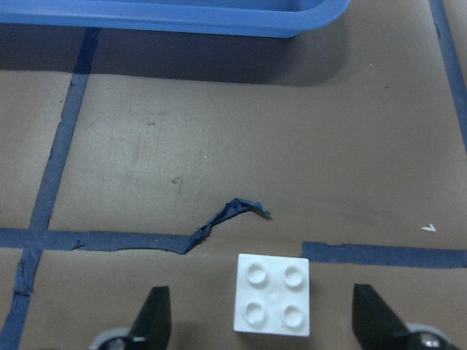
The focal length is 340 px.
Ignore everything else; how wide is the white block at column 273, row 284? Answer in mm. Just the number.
31
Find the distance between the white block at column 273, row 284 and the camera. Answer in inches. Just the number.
5.9
